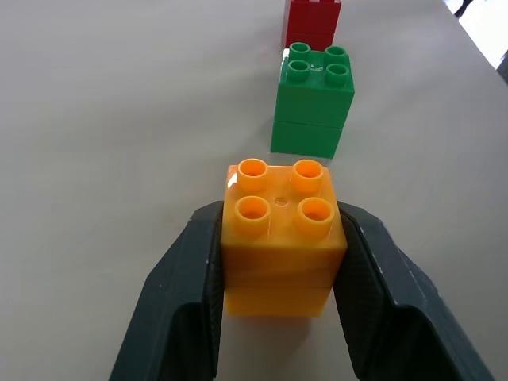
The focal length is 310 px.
| the orange-yellow cube @ x=282, y=239 physical width | 31 mm |
| the orange-yellow cube @ x=282, y=239 longest dimension | 45 mm |
| nearest pick (the orange-yellow cube @ x=282, y=239, the green cube @ x=311, y=104) | the orange-yellow cube |
